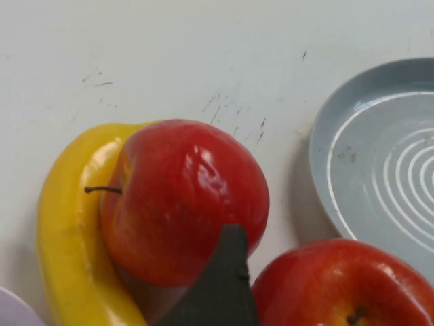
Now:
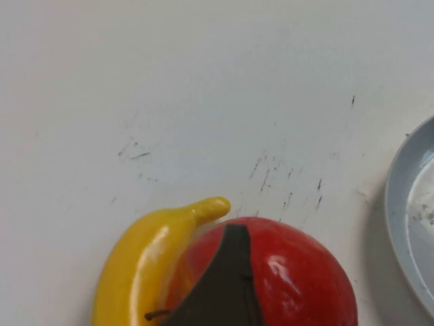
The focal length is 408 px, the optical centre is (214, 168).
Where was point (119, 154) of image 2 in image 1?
[83, 80]
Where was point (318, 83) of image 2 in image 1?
[275, 37]
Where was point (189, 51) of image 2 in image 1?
out of view
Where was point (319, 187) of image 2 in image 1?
[262, 125]
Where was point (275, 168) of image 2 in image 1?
[226, 106]
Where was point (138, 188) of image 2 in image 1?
[97, 111]
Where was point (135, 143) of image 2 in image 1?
[100, 73]
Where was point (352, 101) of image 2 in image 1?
[304, 56]
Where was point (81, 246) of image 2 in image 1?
[37, 156]
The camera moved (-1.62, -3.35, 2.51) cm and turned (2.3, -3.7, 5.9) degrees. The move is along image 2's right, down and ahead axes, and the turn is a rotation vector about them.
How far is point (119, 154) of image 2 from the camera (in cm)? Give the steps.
In image 1: (83, 80)
Lens distortion: small
With the camera's turn undone = (83, 80) rotated by (-2.3, 3.7, -5.9) degrees = (105, 111)
Disparity in y = 111 - 154 = -43 px
Pixels from centre = 111 - 168 = -57 px
Depth = (focal length × move down - pixels from centre × move ahead) / disparity = (408 × (-3.35) - (-57) × 2.51) / (-43) = (-1366.8 - (-143.07)) / (-43) = -1223.73 / (-43) = 28.5 cm
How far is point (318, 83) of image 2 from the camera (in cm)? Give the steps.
In image 1: (275, 37)
Lens distortion: small
With the camera's turn undone = (275, 37) rotated by (-2.3, 3.7, -5.9) degrees = (288, 47)
Disparity in y = 47 - 83 = -36 px
Pixels from centre = 47 - 168 = -121 px
Depth = (focal length × move down - pixels from centre × move ahead) / disparity = (408 × (-3.35) - (-121) × 2.51) / (-36) = (-1366.8 - (-303.71)) / (-36) = -1063.09 / (-36) = 29.5 cm
